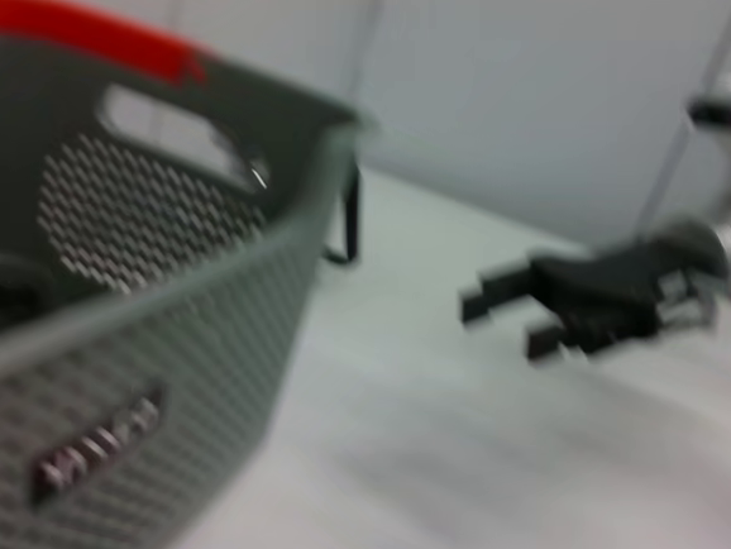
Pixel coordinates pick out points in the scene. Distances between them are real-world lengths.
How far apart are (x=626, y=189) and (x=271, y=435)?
1.988ft

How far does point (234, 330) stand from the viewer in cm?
30.7

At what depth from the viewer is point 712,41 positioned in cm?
81.2

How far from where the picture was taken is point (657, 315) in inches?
15.64

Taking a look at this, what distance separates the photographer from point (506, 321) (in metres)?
0.65

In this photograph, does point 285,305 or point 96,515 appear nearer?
point 96,515

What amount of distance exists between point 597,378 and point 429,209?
1.090 feet

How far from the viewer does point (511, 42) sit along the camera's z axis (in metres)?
0.89

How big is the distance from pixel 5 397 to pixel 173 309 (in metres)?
0.07

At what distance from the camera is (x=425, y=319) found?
0.62 meters

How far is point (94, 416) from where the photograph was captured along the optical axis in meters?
0.24

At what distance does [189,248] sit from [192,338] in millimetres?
182

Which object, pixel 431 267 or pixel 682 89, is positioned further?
pixel 682 89

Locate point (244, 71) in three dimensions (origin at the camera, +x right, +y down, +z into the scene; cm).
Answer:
(-6.4, -10.7, 40.6)

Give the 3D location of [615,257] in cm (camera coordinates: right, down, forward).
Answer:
(13.7, -0.9, 42.4)

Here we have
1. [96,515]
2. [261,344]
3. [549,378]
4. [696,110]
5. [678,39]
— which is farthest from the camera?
[678,39]

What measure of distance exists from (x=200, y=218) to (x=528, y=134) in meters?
0.57

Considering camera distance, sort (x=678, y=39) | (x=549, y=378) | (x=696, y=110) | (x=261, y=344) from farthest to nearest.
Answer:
1. (x=678, y=39)
2. (x=549, y=378)
3. (x=696, y=110)
4. (x=261, y=344)

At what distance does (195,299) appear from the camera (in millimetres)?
266

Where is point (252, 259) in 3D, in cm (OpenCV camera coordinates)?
(-4.1, -0.5, 27.6)

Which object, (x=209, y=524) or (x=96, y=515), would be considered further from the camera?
(x=209, y=524)

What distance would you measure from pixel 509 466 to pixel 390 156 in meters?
0.58

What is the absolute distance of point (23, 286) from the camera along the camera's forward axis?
0.49m
